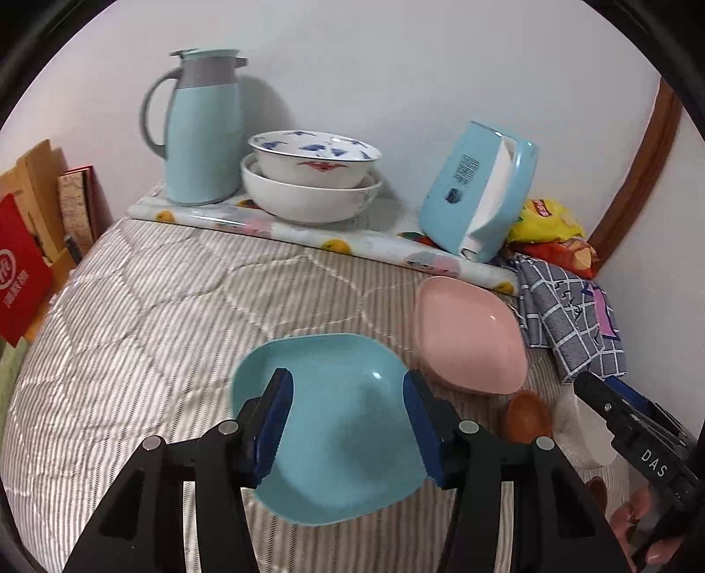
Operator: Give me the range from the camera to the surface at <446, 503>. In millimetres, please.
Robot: 174 mm
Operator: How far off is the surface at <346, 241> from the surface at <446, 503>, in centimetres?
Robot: 29.7 cm
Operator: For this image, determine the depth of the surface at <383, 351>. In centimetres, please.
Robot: 22.1 cm
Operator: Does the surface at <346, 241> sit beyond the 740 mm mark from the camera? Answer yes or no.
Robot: No
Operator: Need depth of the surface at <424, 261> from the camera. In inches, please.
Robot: 13.0 in
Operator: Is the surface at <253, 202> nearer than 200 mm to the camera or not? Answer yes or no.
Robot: No
